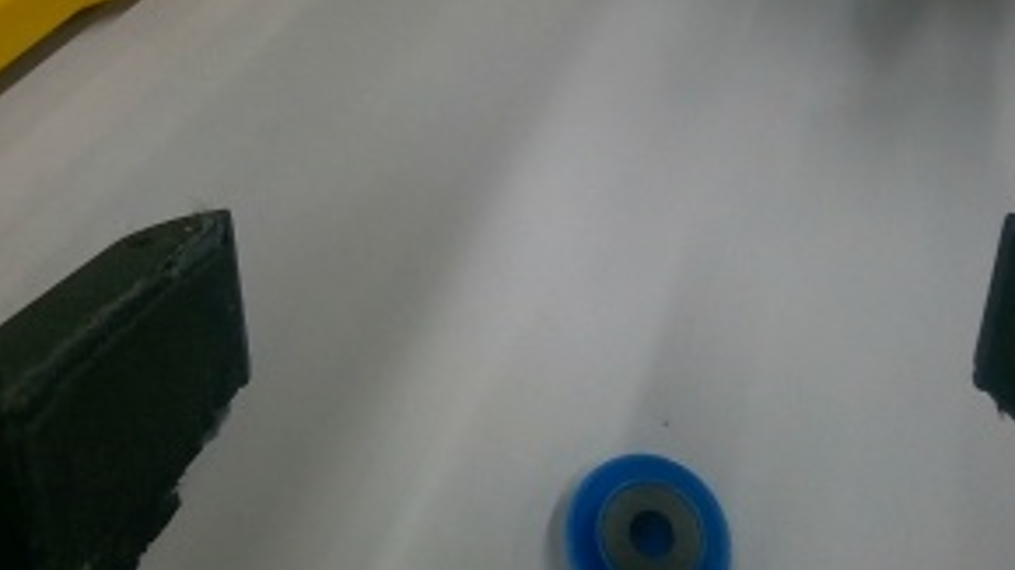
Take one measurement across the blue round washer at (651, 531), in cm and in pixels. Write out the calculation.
Physical size ≈ 2.9 cm
Opposite edges: (565, 531), (726, 531)
Size in pixels = 726 - 565 = 161 px
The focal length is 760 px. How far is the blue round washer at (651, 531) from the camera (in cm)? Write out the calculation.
Depth = focal length × physical size / size in pixels = 760 × 2.9 / 161 = 13.7 cm
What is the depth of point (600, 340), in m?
0.166
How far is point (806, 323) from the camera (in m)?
0.173
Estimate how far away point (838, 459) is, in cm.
15.3
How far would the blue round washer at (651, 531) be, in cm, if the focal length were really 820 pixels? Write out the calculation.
Depth = focal length × physical size / size in pixels = 820 × 2.9 / 161 = 14.8 cm
